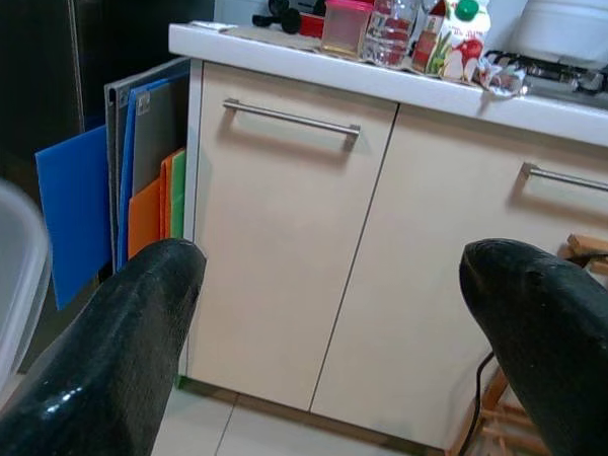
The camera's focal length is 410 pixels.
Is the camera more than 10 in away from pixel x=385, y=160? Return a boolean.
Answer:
True
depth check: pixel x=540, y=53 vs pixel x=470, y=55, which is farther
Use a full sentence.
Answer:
Checking pixel x=540, y=53 against pixel x=470, y=55, the farther from the camera turns out to be pixel x=540, y=53.
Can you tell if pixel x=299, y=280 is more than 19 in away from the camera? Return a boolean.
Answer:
True
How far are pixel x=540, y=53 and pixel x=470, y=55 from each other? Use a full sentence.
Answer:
Between pixel x=540, y=53 and pixel x=470, y=55, the distance is 14.4 in.
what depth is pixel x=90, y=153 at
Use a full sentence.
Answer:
The depth of pixel x=90, y=153 is 22.4 in.
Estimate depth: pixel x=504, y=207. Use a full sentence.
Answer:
From the look of it, pixel x=504, y=207 is 22.7 in from the camera.
